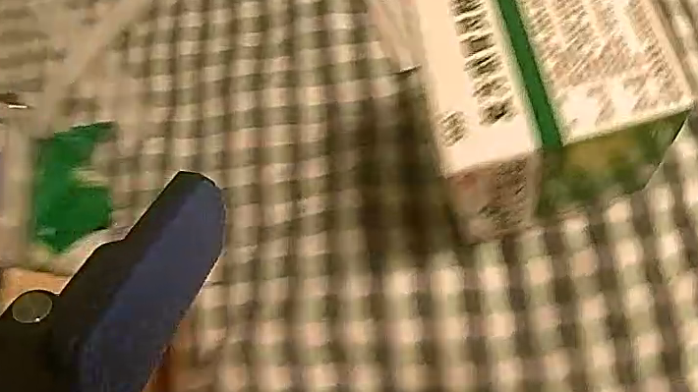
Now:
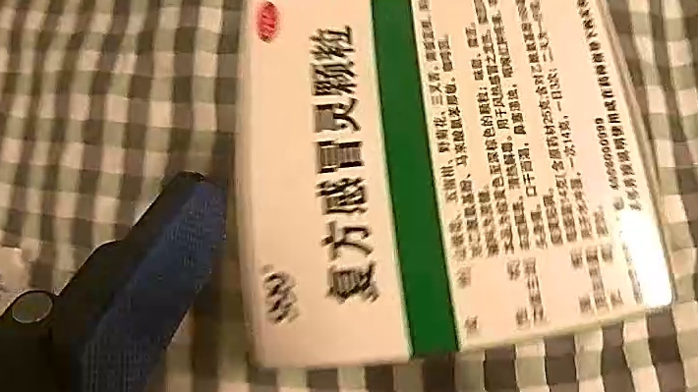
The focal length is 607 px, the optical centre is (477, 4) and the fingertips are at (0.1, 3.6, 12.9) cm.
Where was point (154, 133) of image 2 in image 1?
[310, 110]
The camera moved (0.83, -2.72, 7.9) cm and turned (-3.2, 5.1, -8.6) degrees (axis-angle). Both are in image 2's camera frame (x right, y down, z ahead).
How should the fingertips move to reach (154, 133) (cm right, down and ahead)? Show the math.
Same point in image 1: (310, 110)
Lens distortion: too large to triangulate
Depth by eye: about 19.8 cm
Right of the camera: about -11.9 cm
Down from the camera: about 4.7 cm
From the fingertips = (right, down, depth) - fingertips = (-11.9, 4.7, 19.8) - (0.1, 3.6, 12.9) = (-12.0, 1.1, 6.9) cm
Would the fingertips close on that exact spot? no
